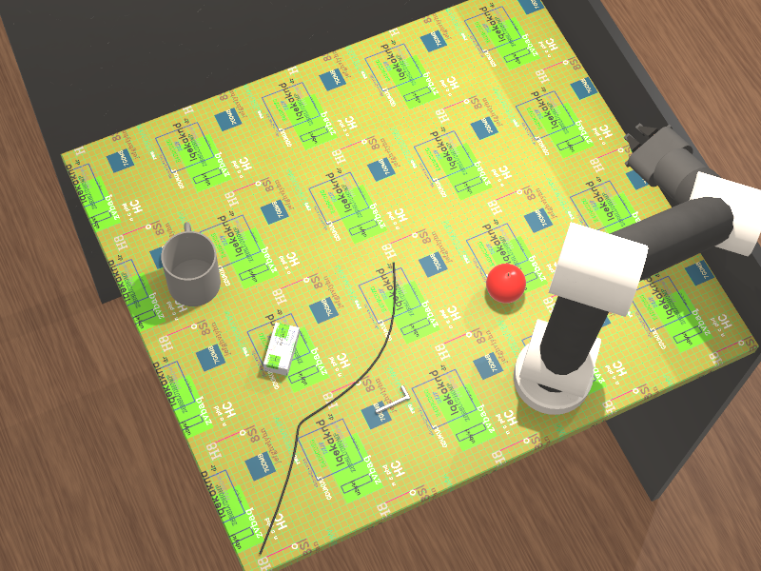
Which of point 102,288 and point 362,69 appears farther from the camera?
point 102,288

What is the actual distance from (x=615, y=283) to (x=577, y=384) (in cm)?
43.3

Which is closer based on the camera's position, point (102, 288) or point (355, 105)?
point (355, 105)

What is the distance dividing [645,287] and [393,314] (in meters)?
0.446

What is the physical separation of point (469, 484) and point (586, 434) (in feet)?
1.005

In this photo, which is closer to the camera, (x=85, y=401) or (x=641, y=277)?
(x=641, y=277)

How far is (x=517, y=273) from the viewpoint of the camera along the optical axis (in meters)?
2.408

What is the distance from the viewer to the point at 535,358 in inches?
89.14

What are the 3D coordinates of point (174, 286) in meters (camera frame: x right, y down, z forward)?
(-0.346, 0.002, 2.372)

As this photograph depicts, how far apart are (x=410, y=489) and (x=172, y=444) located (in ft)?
3.632

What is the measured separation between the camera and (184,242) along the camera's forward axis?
7.857 feet

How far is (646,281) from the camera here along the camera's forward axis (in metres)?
2.477

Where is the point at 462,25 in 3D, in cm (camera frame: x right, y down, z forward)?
(15.7, -49.6, 269.3)

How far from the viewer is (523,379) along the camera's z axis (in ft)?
7.719

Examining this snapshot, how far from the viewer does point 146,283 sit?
2.442 m

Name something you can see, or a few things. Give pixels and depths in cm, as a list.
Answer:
- mug (191, 267): 245.2 cm

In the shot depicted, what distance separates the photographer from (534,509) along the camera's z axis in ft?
10.620

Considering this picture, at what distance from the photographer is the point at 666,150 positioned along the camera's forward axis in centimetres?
221.1
